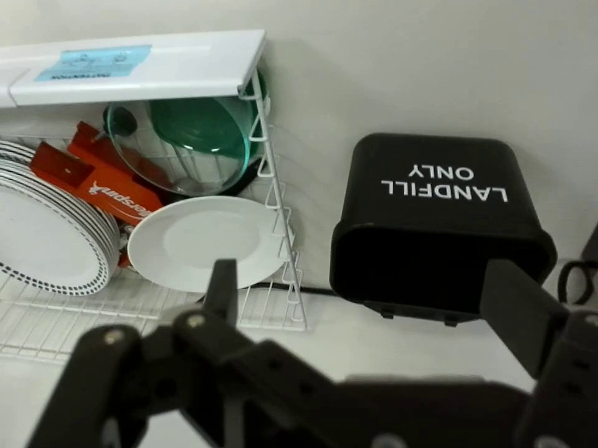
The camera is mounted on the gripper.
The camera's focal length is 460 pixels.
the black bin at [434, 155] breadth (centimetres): 17.7
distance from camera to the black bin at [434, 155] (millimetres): 469
